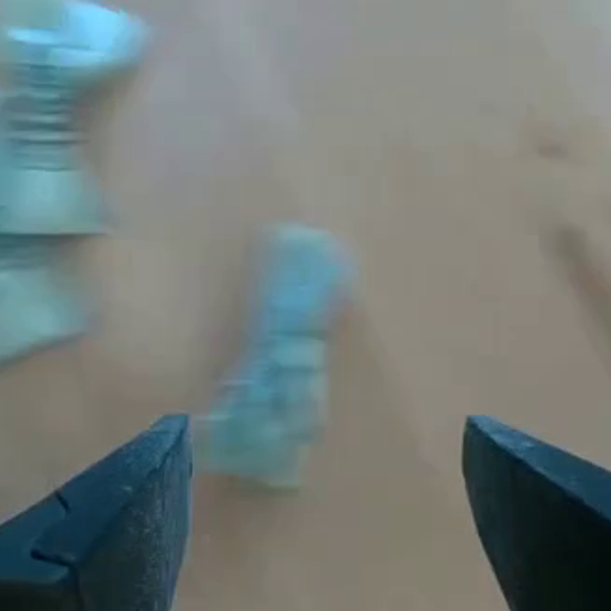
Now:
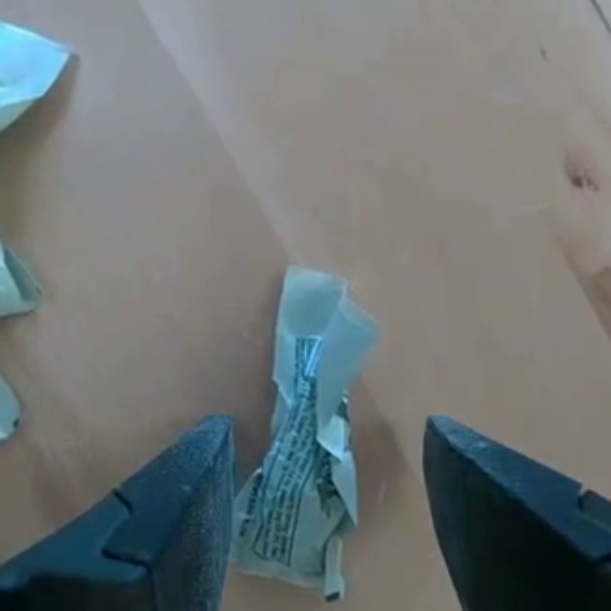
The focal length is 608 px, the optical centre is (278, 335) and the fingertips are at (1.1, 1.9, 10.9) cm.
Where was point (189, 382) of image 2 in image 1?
[223, 303]
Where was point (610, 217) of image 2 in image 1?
[575, 183]
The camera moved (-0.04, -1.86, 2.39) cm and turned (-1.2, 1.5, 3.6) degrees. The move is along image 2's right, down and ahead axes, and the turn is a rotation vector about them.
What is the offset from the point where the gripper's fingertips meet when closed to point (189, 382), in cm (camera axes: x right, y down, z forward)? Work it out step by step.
In image 1: (223, 303)
Lens distortion: small
Without the rotation = (223, 303) rotated by (1.2, -1.5, -3.6) degrees = (205, 294)
Shift in y = 294 - 382 = -88 px
Pixels from centre = 294 - 335 = -41 px
Depth = (focal length * move down - pixels from centre * move ahead) / shift = (608 * (-1.86) - (-41) * 2.39) / (-88) = (-1130.88 - (-97.99)) / (-88) = -1032.89 / (-88) = 11.7 cm
Right of the camera = (x - centre x) * depth / focal length = (189 - 278) * 11.7 / 608 = -1.7 cm
Down from the camera = (y - centre y) * depth / focal length = (382 - 335) * 11.7 / 608 = 0.9 cm
From the fingertips = (right, down, depth) - fingertips = (-1.7, 0.9, 11.7) - (1.1, 1.9, 10.9) = (-2.8, -1.0, 0.8) cm
Between the fingers? maybe
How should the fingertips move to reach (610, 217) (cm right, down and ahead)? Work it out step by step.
In image 1: (575, 183)
Lens distortion: small
Without the rotation = (575, 183) rotated by (1.2, -1.5, -3.6) degrees = (547, 154)
Shift in x = 547 - 610 = -63 px
Pixels from centre = 547 - 278 = 269 px
Depth = (focal length * move right - pixels from centre * move ahead) / shift = (608 * (-0.04) - 269 * 2.39) / (-63) = (-24.32 - 642.91) / (-63) = -667.23 / (-63) = 10.6 cm
Right of the camera = (x - centre x) * depth / focal length = (610 - 278) * 10.6 / 608 = 5.8 cm
Down from the camera = (y - centre y) * depth / focal length = (217 - 335) * 10.6 / 608 = -2.1 cm
From the fingertips = (right, down, depth) - fingertips = (5.8, -2.1, 10.6) - (1.1, 1.9, 10.9) = (4.7, -4.0, -0.3) cm
Between the fingers? no
